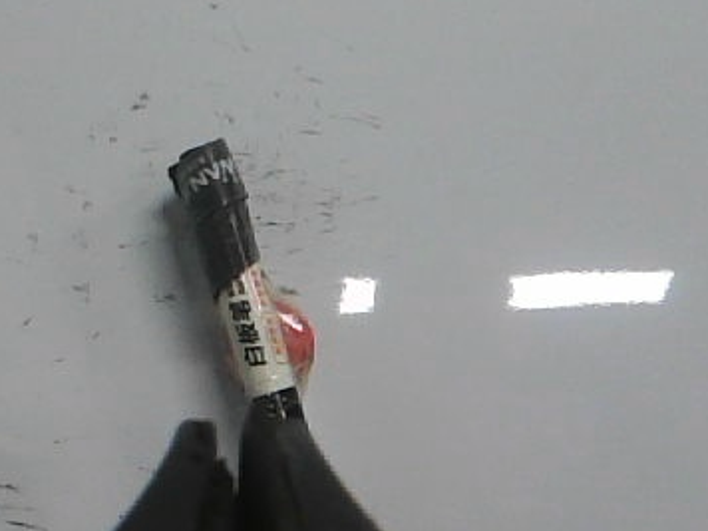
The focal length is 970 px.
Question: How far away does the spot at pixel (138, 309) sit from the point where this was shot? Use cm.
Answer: 31.6 centimetres.

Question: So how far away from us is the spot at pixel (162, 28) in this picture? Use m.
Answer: 0.326 metres.

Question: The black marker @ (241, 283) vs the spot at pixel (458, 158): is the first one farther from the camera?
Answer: No.

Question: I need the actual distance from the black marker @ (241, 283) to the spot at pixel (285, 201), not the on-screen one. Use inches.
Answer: 2.1 inches.

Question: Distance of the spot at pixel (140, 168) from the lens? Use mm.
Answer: 321 millimetres.

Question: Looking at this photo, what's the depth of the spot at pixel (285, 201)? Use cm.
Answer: 32.3 centimetres.

